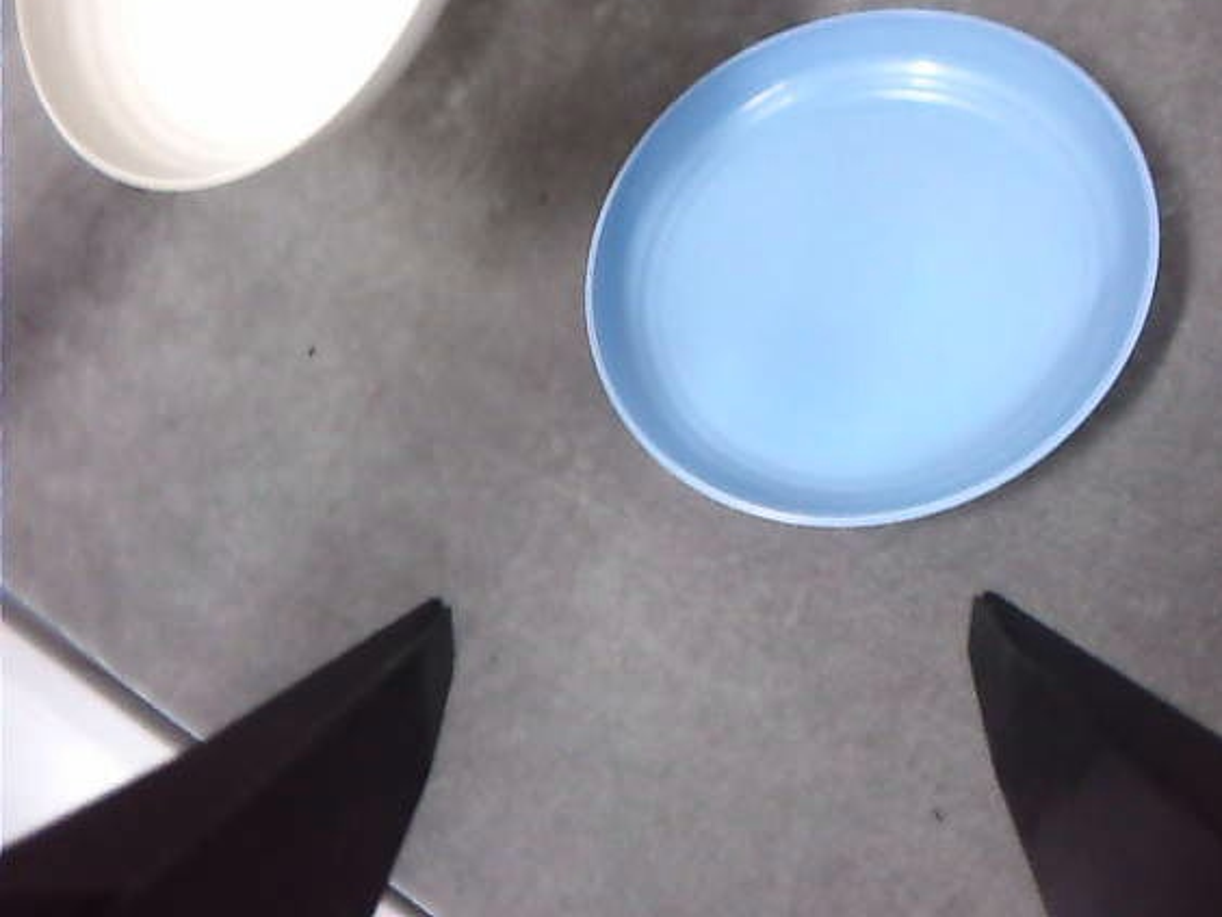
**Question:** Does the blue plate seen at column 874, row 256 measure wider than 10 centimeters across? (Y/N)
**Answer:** Y

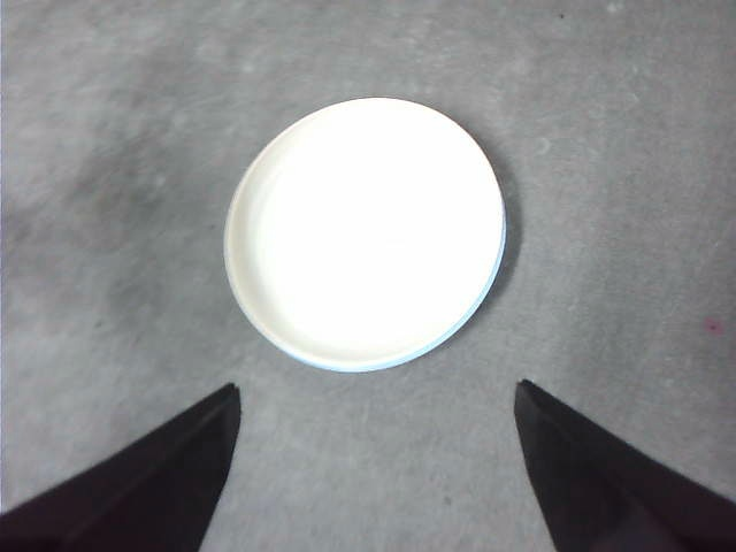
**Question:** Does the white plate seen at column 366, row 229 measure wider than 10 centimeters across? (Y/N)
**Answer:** Y

